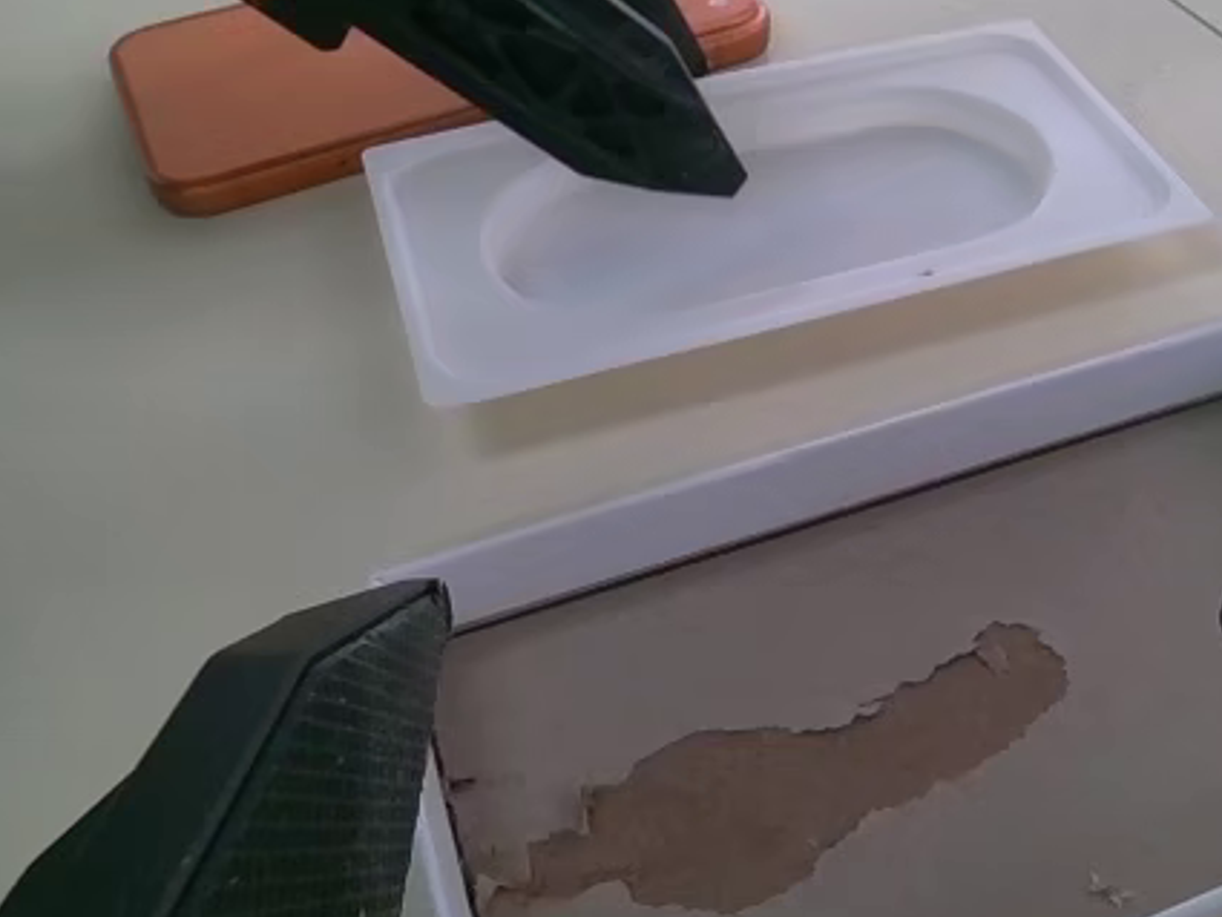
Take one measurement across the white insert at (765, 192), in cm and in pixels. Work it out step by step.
Physical size ≈ 18.2 cm
Opposite edges: (394, 283), (1112, 108)
Size in the image = √((1112 − 394)² + (283 − 108)²) = 739 px
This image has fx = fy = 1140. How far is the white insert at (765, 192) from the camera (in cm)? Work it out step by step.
Distance from the camera = focal length × physical size / size in the image = 1140 × 18.2 / 739 = 28.1 cm
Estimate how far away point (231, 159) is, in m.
0.281
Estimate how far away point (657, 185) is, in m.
0.240
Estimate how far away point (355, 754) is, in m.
0.078
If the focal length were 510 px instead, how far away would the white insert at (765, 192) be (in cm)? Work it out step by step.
Distance from the camera = focal length × physical size / size in the image = 510 × 18.2 / 739 = 12.6 cm
